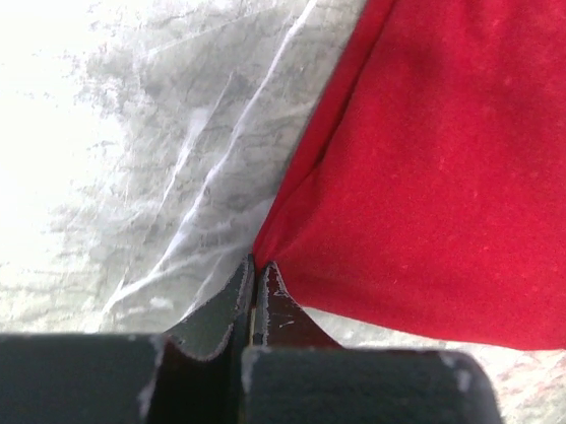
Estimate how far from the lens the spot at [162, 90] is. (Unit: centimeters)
12.5 centimeters

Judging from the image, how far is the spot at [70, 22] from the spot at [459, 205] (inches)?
6.3 inches

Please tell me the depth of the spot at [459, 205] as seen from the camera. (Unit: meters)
0.177 meters

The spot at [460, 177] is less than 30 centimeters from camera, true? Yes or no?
yes

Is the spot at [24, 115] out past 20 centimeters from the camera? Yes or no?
no

